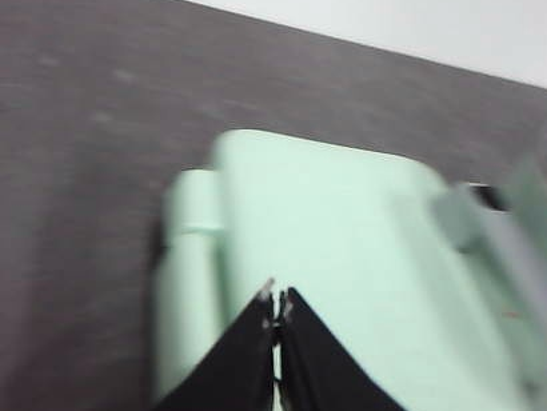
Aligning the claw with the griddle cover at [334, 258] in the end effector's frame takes 2.9 cm to the right and 8.6 cm down.
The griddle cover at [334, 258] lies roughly 19.6 cm from the fingertips.
